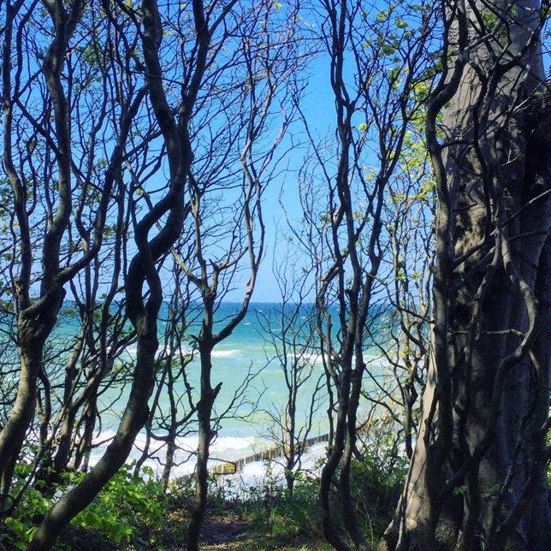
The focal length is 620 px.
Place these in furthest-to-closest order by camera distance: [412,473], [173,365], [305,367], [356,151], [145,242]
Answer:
1. [305,367]
2. [173,365]
3. [412,473]
4. [356,151]
5. [145,242]

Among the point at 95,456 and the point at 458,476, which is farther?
the point at 95,456

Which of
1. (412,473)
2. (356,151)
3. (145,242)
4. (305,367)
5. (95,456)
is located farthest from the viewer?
(95,456)

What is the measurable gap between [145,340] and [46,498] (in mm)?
1854

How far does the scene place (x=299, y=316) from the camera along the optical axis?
23.9 feet

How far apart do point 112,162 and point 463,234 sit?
2190mm

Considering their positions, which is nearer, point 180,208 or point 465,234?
point 180,208

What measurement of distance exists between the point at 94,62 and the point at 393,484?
11.8 ft

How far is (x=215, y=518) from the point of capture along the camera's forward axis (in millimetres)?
5580

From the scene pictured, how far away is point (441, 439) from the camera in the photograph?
8.00ft

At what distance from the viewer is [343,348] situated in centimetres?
291

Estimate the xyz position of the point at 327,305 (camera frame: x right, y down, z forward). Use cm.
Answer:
(48, 27, 574)

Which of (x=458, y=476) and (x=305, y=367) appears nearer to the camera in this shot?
(x=458, y=476)

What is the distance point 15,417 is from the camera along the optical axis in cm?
254

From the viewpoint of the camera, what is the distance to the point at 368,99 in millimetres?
2851

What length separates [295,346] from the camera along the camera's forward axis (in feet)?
23.2

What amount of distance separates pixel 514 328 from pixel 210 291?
1.84m

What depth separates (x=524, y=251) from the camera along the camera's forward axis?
3.74 meters

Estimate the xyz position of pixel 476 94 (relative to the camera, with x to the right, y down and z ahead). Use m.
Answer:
(1.27, -1.14, 3.93)

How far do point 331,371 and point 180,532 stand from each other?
83.5 inches

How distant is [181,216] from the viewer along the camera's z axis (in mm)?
2397

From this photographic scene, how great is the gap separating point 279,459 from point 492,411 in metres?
8.62

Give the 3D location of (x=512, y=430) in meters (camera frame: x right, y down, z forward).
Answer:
(1.41, 0.93, 3.70)
